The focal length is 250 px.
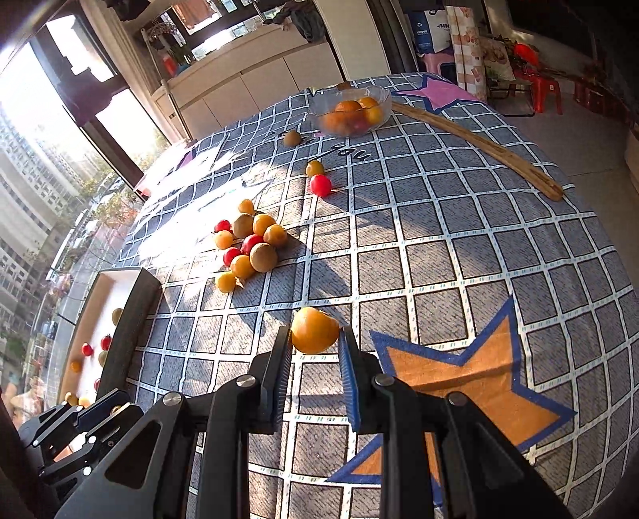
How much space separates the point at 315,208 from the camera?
24.1 cm

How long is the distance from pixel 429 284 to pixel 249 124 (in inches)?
21.03

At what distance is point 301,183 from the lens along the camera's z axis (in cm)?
27.6

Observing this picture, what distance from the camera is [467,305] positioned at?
14.2cm

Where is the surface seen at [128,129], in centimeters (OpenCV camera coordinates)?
(-124.1, -96.6, 108.4)

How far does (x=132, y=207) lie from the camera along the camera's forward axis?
1.152m

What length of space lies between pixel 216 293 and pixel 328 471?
188 mm

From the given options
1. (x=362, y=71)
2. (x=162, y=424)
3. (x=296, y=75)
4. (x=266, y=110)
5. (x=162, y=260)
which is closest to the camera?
(x=162, y=424)

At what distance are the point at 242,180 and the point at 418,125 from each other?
0.270m

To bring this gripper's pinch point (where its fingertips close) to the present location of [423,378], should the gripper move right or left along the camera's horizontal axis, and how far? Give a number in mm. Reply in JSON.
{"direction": "right", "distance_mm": 66}

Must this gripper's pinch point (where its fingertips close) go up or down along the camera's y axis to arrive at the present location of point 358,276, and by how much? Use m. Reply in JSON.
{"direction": "up", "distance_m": 0.034}

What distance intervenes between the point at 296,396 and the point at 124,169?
1550mm

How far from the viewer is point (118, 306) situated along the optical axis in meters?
0.296

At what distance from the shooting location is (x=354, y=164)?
0.265 metres

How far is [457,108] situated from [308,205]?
294 mm

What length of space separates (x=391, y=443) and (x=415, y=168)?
252 mm

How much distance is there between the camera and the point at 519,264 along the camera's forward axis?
13.7cm

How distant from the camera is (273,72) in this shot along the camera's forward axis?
3.629 feet

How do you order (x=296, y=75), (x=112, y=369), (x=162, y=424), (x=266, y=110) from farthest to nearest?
(x=296, y=75) → (x=266, y=110) → (x=112, y=369) → (x=162, y=424)

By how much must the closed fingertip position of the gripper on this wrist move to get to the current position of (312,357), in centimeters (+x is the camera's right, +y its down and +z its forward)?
(-0.2, 2.2, 3.4)

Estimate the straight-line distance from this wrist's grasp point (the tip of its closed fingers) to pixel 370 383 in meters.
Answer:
0.054

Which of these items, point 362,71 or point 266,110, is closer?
point 266,110

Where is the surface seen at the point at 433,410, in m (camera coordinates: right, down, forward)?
(0.041, 0.047, 0.067)

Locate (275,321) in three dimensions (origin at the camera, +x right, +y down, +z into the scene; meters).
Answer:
(-0.029, 0.038, 0.187)

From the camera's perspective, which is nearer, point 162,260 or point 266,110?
point 162,260

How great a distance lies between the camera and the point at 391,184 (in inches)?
8.91

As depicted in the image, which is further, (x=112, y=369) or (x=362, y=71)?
(x=362, y=71)
